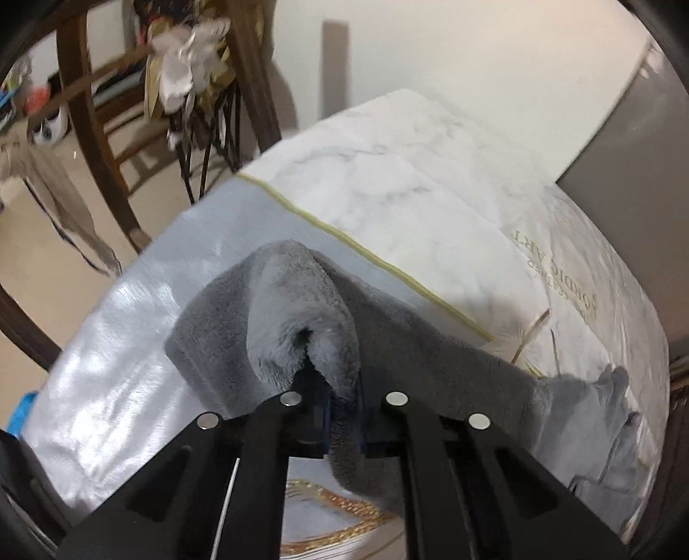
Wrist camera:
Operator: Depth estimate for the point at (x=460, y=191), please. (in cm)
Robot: Roughly 27.2 centimeters from the viewpoint.
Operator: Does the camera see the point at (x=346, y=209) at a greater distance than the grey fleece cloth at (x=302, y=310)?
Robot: yes
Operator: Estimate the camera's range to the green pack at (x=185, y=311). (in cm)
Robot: This photo doesn't show any green pack.
